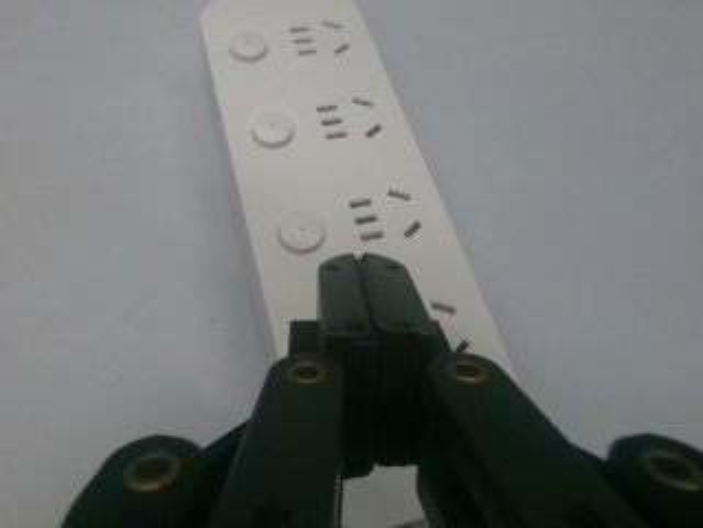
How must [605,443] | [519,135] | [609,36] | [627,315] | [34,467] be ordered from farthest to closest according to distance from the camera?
[609,36]
[519,135]
[627,315]
[605,443]
[34,467]

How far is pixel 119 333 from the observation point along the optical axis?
0.519ft

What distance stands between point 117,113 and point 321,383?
176 mm

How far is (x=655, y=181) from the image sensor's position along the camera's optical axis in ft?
0.738

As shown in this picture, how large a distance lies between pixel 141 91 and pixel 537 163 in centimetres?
17.7

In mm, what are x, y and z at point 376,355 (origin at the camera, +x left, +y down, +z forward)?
(-4, 15, 78)

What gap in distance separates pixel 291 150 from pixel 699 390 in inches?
6.78

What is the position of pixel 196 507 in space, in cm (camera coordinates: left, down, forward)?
(1.8, 2.8, 5.3)

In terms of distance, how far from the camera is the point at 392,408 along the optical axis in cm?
7.9

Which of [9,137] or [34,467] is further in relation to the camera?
[9,137]

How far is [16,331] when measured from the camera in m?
0.152

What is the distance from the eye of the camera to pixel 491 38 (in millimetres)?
248

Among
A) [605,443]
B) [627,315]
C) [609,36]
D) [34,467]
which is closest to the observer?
[34,467]

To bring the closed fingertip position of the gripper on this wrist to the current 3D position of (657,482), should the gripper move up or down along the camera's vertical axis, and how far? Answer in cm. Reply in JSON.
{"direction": "down", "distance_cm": 1.7}

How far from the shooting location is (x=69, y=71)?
0.652 feet

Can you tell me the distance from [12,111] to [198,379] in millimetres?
140

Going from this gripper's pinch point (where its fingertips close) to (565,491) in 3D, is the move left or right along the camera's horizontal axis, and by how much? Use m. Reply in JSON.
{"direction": "right", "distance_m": 0.025}

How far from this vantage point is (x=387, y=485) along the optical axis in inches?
3.85

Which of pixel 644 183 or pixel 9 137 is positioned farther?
pixel 644 183

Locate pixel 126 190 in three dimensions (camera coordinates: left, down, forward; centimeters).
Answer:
(8.9, -2.9, 18.0)

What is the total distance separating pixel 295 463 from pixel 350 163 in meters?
0.122

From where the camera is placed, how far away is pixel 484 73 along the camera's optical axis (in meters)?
0.236

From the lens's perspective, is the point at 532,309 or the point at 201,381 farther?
the point at 532,309

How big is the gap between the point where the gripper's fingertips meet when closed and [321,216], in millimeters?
47

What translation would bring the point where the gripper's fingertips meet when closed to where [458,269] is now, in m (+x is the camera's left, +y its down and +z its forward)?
(-0.035, -0.007, 0.040)

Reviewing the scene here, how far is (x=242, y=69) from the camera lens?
0.174 meters

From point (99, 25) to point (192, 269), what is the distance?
13.4 centimetres
